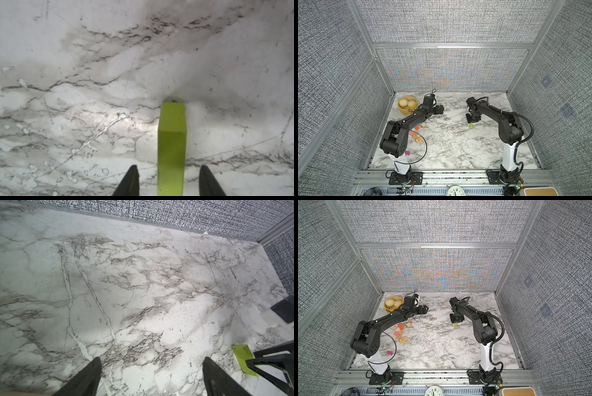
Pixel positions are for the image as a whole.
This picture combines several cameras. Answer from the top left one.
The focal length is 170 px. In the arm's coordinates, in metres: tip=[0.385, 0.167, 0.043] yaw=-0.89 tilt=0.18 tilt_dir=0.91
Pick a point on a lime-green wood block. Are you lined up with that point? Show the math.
Lime-green wood block: at (171, 156)
Going straight down, the gripper lands at: (168, 175)
Offset right in the picture ~ 0.001 m
Offset up in the picture ~ 0.014 m
Picture right, in the arm's axes = (cos(yaw), sin(yaw)) = (cos(-0.89), sin(-0.89)) = (0.629, -0.777)
Picture up, in the arm's axes = (-sin(yaw), cos(yaw)) = (0.777, 0.629)
Move = offset right * picture right + offset up * picture up = 0.001 * (0.629, -0.777) + 0.014 * (0.777, 0.629) = (0.012, 0.008) m
New position = tip + move = (0.385, 0.167) + (0.012, 0.008) = (0.397, 0.175) m
Distance to move = sqrt(0.012**2 + 0.008**2) = 0.014 m
Lined up (within 0.02 m)? 0.014 < 0.02, so yes
